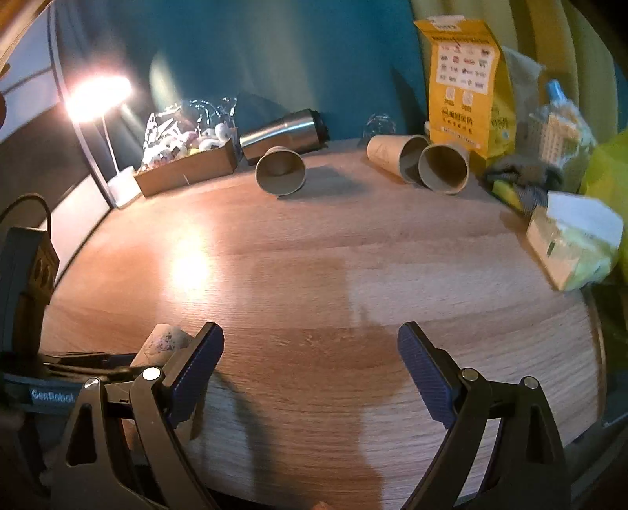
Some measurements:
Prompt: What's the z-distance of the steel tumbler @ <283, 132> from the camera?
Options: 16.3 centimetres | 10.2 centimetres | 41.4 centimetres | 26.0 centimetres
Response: 41.4 centimetres

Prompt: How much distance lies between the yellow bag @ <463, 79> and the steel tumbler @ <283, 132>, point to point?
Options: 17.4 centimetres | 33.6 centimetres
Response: 33.6 centimetres

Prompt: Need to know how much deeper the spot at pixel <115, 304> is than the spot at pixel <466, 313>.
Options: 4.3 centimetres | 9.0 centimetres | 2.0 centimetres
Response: 9.0 centimetres

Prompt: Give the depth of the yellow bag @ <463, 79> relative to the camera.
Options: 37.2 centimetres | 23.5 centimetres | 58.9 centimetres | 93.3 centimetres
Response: 23.5 centimetres

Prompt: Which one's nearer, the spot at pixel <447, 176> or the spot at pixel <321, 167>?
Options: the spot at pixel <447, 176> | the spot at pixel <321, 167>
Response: the spot at pixel <447, 176>

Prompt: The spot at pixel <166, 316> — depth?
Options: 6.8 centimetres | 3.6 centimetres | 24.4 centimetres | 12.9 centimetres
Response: 24.4 centimetres

